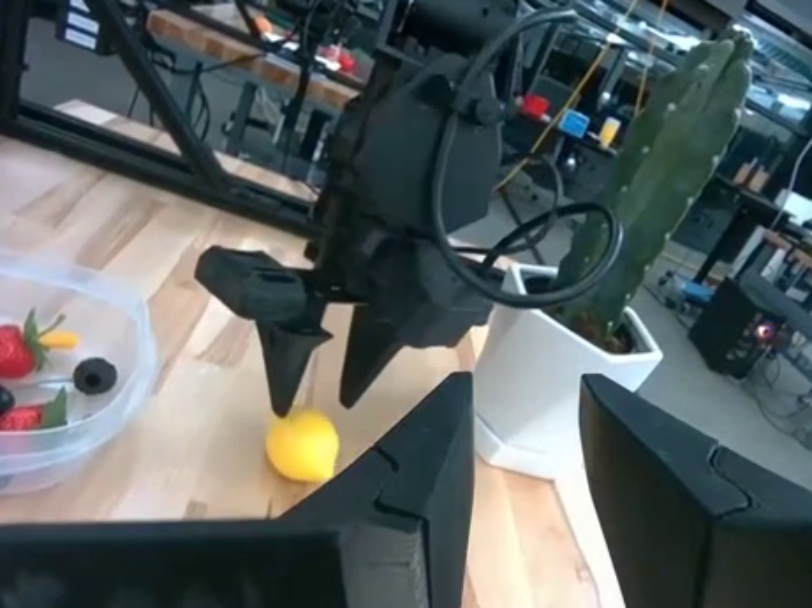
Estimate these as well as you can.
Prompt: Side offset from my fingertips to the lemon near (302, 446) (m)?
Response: left: 0.127

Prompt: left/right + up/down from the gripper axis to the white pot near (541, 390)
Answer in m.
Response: right: 0.031 and down: 0.168

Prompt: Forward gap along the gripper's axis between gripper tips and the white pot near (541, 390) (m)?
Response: 0.299

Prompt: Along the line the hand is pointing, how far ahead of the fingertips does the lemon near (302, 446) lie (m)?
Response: 0.208

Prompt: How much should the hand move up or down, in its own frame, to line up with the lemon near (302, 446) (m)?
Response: down: 0.157

